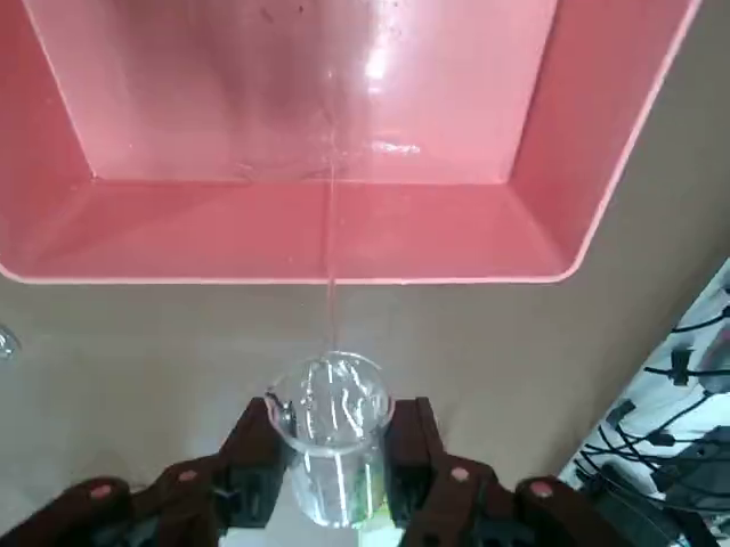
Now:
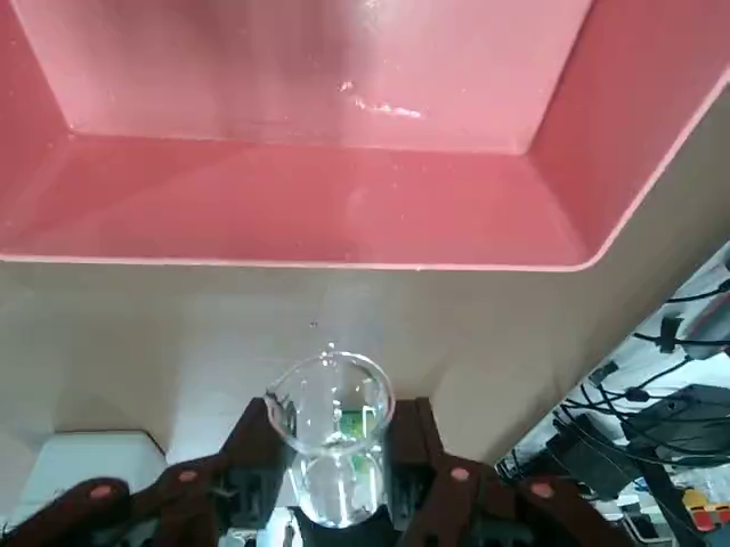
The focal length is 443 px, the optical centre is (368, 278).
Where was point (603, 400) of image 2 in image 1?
[626, 444]
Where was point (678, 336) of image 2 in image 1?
[690, 368]
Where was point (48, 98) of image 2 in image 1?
[76, 148]
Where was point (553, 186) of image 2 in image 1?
[532, 207]
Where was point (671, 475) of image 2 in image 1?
[717, 538]
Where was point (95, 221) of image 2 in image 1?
[109, 248]
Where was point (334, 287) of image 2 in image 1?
[337, 323]
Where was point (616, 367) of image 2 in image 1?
[633, 406]
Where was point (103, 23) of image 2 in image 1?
[126, 82]
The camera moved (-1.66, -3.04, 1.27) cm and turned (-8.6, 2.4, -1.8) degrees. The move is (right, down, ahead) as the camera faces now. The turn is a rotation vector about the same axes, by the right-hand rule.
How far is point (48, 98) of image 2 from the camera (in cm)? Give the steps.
Same point in image 1: (76, 148)
Lens distortion: small
With the camera's turn undone = (76, 148) rotated by (8.6, -2.4, 1.8) degrees = (35, 56)
Shift in y = 56 − 98 = -42 px
Pixels from centre = 56 − 278 = -222 px
Depth = (focal length × move down − pixels from centre × move ahead) ÷ shift = (443 × (-3.04) − (-222) × 1.27) ÷ (-42) = (-1346.72 − (-281.94)) ÷ (-42) = -1064.78 ÷ (-42) = 25.4 cm
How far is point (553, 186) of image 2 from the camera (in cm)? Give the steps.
Same point in image 1: (532, 207)
Lens distortion: small
With the camera's turn undone = (532, 207) rotated by (8.6, -2.4, 1.8) degrees = (520, 143)
Shift in y = 143 − 186 = -43 px
Pixels from centre = 143 − 278 = -135 px
Depth = (focal length × move down − pixels from centre × move ahead) ÷ shift = (443 × (-3.04) − (-135) × 1.27) ÷ (-43) = (-1346.72 − (-171.45)) ÷ (-43) = -1175.27 ÷ (-43) = 27.3 cm
